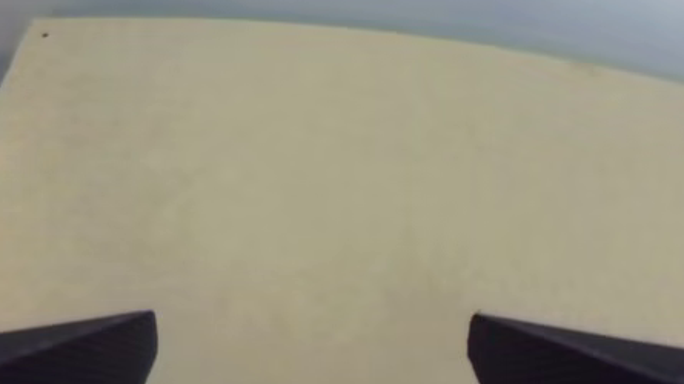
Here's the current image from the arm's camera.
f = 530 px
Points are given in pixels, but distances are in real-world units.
Q1. From the point at 375,331, how far is the point at 146,28?
A1. about 34.9 cm

Q2. Tell me how far it is between the point at 328,122 and the point at 68,266.
A2. about 23.3 cm

Q3. How far away does the point at 68,266 sit from the point where this was shot?
A3. about 32.3 cm

Q4. Report the depth value at the point at 375,331.
A4. about 34.0 cm

Q5. Judging by depth only, is the point at 328,122 nearer to the viewer than the point at 274,226? Return a boolean.
A5. false

